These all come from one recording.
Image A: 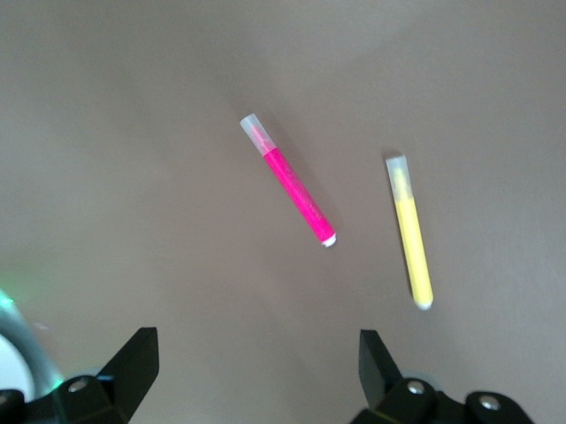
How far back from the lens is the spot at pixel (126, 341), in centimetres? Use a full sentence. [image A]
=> Seen from the camera, the spot at pixel (126, 341) lies at a depth of 39.6 cm.
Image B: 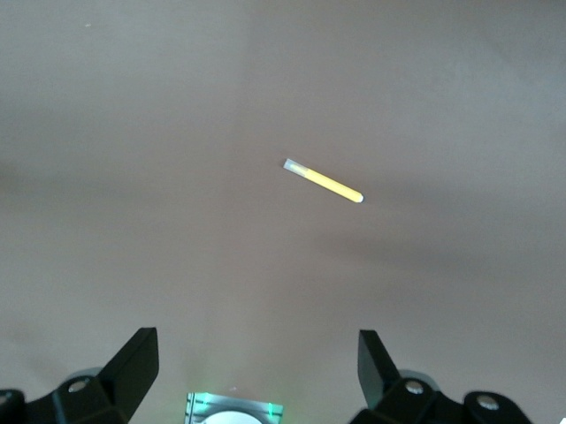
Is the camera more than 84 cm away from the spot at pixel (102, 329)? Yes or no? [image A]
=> No
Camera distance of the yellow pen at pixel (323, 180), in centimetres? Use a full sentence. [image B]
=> The yellow pen at pixel (323, 180) is at a depth of 52.8 cm.
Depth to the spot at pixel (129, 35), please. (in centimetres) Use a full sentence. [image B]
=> The camera is separated from the spot at pixel (129, 35) by 46.5 cm.
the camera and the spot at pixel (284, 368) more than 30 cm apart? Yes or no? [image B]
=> Yes
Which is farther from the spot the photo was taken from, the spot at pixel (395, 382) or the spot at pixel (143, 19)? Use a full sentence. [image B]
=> Of the spot at pixel (395, 382) and the spot at pixel (143, 19), the one sitting further away is the spot at pixel (143, 19).
